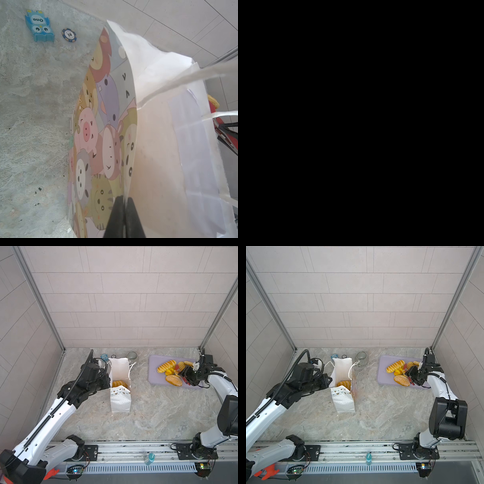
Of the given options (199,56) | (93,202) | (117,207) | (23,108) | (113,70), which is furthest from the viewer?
(199,56)

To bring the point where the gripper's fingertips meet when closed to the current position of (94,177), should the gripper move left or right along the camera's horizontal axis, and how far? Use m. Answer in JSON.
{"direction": "left", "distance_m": 0.026}

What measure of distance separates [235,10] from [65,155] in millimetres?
757

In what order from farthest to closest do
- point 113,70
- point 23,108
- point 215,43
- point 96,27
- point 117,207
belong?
point 215,43 > point 96,27 > point 23,108 > point 113,70 > point 117,207

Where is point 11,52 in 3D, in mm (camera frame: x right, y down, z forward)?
(-243, -141, 317)

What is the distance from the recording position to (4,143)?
266 mm

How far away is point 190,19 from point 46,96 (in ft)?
1.96

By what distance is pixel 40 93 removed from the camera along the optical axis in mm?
321

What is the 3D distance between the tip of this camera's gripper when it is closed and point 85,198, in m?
0.07

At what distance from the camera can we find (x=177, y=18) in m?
0.54

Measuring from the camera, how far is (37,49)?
13.60 inches

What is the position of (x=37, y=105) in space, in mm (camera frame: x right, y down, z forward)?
(-184, -27, 311)

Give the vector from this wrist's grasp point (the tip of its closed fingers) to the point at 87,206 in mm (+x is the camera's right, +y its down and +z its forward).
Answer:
(-36, 34, 51)

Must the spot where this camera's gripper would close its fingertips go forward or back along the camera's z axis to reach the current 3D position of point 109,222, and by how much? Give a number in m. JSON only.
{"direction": "back", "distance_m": 0.026}

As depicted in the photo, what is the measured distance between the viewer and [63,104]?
33.7 centimetres

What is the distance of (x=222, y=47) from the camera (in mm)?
658

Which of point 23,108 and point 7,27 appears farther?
point 7,27

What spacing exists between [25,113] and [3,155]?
0.285 ft

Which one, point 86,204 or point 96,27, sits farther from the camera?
point 96,27

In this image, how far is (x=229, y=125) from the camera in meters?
0.40

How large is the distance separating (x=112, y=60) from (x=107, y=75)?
12 millimetres

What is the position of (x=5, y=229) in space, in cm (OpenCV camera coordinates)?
(-20.0, 18.3, 23.3)

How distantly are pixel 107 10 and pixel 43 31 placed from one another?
0.864 feet

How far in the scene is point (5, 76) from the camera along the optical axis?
29.8cm

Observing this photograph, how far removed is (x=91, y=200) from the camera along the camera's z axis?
134 mm

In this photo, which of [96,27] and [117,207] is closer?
[117,207]

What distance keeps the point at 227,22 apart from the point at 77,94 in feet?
2.17
